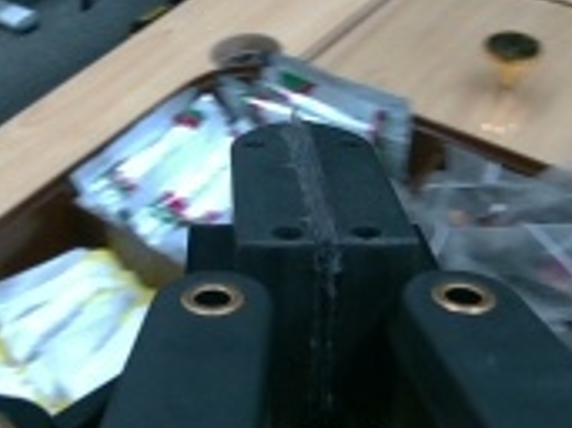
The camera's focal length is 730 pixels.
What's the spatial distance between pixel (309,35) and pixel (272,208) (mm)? 437 mm
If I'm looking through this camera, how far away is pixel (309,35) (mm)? 514 mm
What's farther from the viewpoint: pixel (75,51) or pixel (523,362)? pixel (75,51)
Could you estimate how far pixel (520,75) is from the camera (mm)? 467 mm
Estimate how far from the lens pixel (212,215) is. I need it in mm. 300 mm
